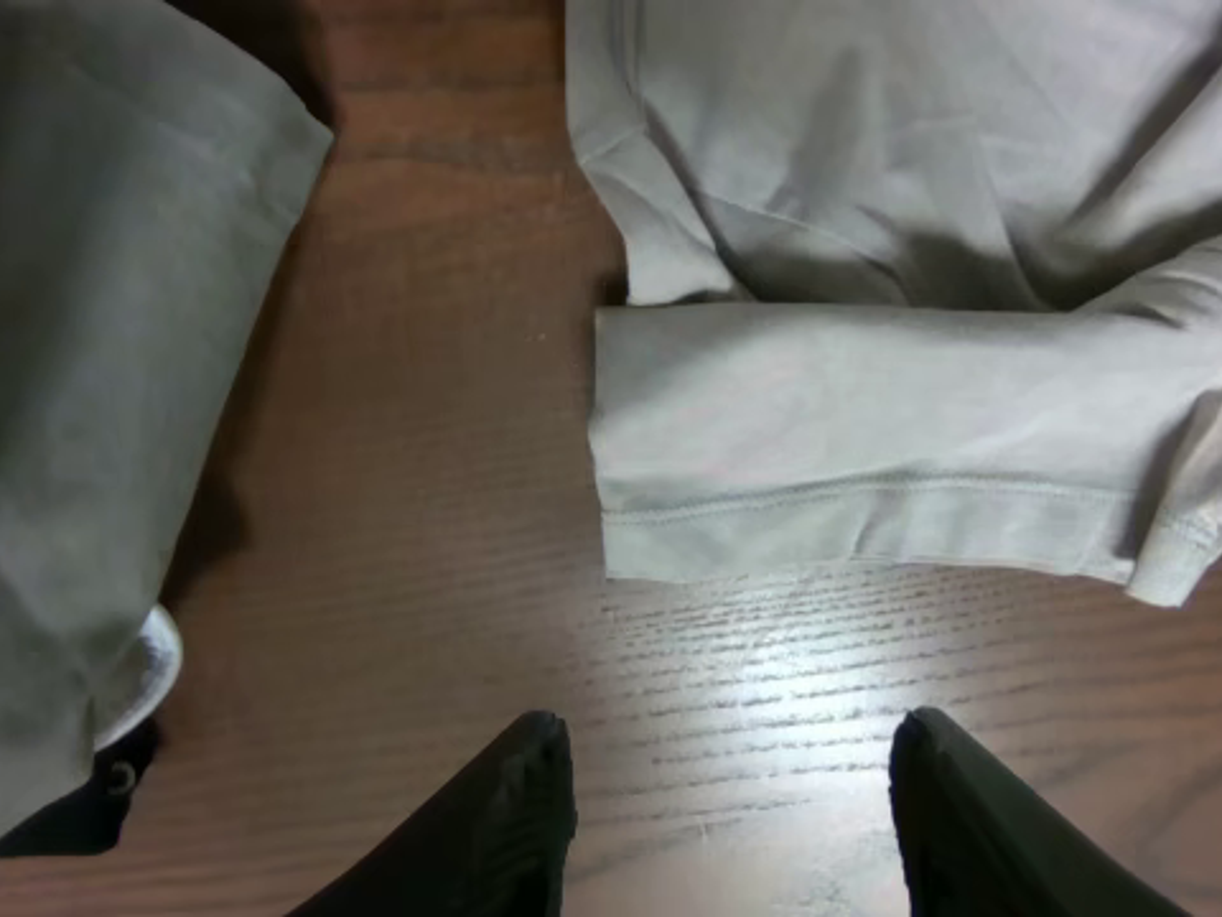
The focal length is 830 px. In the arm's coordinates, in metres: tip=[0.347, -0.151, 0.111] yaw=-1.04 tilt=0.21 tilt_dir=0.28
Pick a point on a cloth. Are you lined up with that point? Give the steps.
Cloth: at (120, 151)
Where the gripper would land: (706, 473)
Error right in the image ≈ -0.109 m
Error up in the image ≈ 0.072 m
Image right, in the arm's axes = (cos(yaw), sin(yaw)) = (cos(-1.04), sin(-1.04)) = (0.506, -0.862)
Image up, in the arm's axes = (-sin(yaw), cos(yaw)) = (0.862, 0.506)
Move = error right × image right + error up × image up = -0.109 × (0.506, -0.862) + 0.072 × (0.862, 0.506) = (0.007, 0.130) m
New position = tip + move = (0.347, -0.151) + (0.007, 0.130) = (0.354, -0.021) m
Distance to move = √(0.007² + 0.130²) = 0.130 m
Lined up (within 0.02 m)? 0.130 ≥ 0.02, so no
